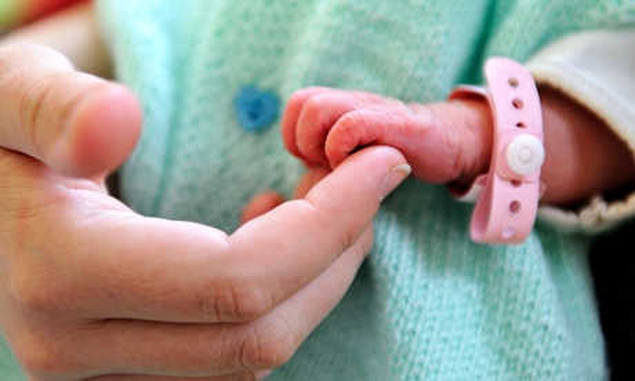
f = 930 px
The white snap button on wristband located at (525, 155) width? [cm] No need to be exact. I'd estimate 1 cm.
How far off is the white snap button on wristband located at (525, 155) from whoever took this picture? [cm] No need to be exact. It's about 25 cm away.
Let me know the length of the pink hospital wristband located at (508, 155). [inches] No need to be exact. Maybe 2 in.
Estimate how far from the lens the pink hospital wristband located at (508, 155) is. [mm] Around 252 mm.
